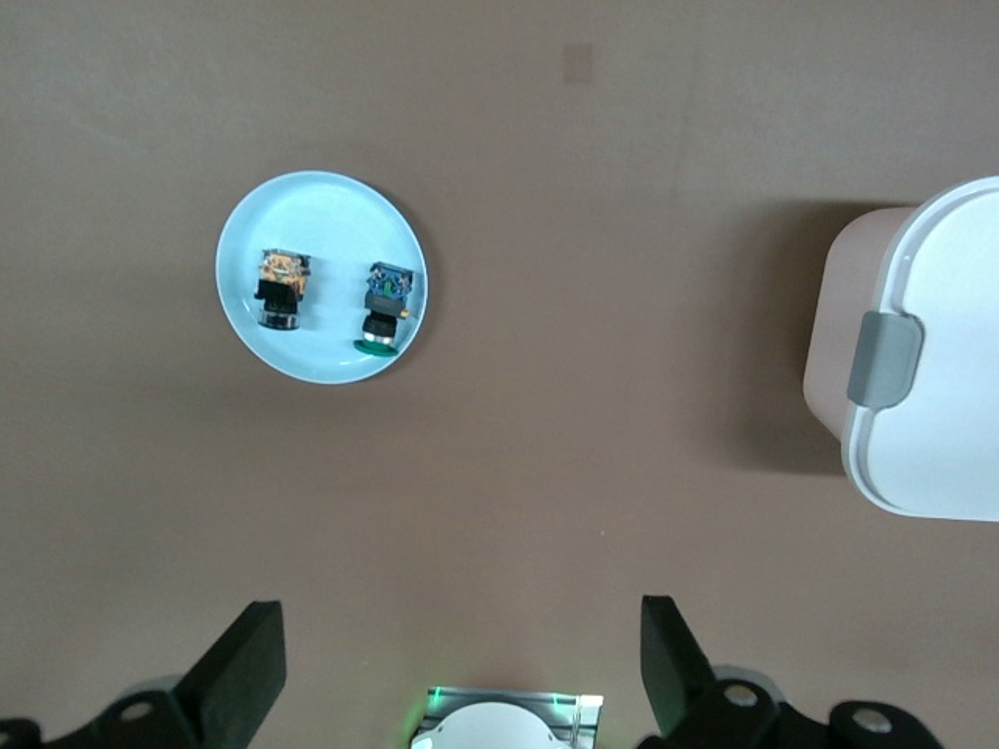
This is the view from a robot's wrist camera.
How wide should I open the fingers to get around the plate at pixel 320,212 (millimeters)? 186
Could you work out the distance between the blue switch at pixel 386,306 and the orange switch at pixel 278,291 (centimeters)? 9.2
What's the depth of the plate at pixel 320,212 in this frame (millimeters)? 522
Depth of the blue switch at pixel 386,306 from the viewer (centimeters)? 51.7
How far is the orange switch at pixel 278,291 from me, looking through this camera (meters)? 0.514
